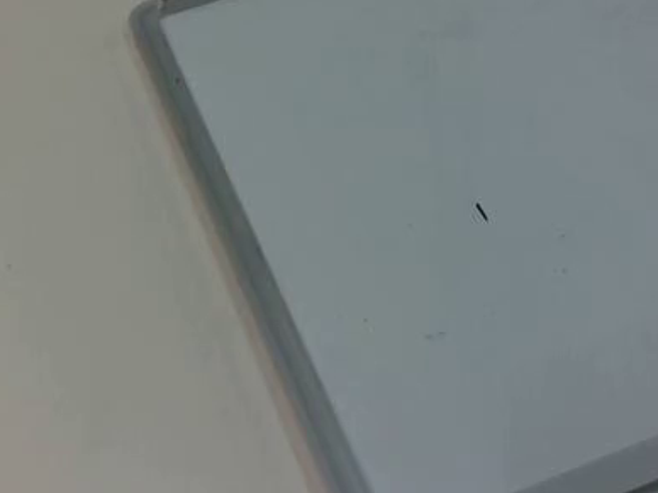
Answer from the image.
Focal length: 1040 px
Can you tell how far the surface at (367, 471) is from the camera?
0.417 m

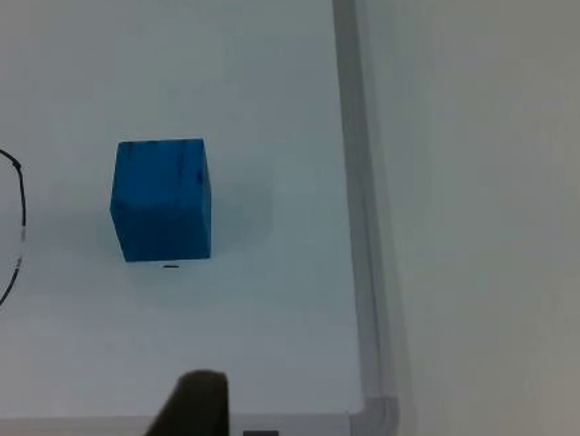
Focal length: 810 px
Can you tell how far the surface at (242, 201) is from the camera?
0.488 m

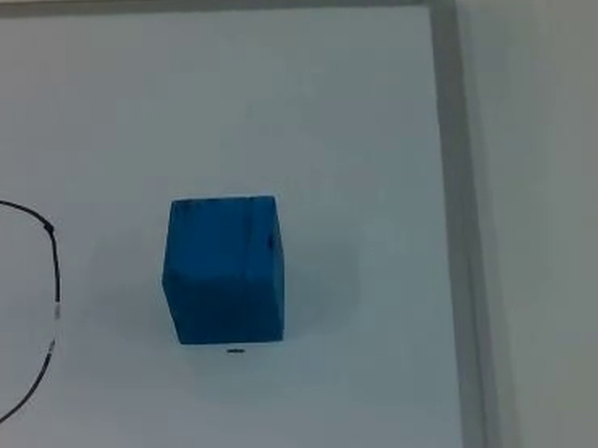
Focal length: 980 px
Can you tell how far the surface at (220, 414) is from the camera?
0.437 m

